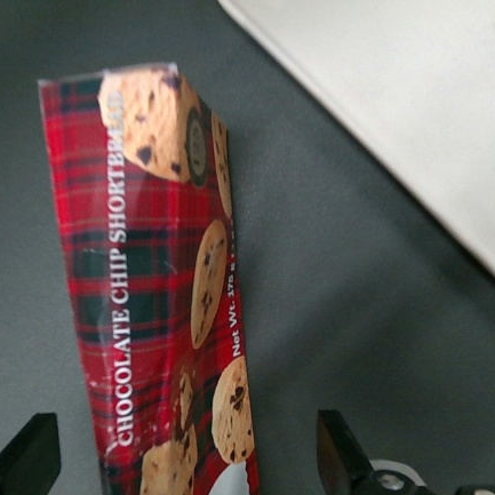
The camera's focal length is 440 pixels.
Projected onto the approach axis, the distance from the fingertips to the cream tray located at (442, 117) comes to 4.3cm.
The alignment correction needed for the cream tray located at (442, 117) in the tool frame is 10.9cm right and 11.2cm up.
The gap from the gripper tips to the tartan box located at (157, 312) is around 6.0cm.
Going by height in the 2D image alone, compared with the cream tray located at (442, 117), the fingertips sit lower.
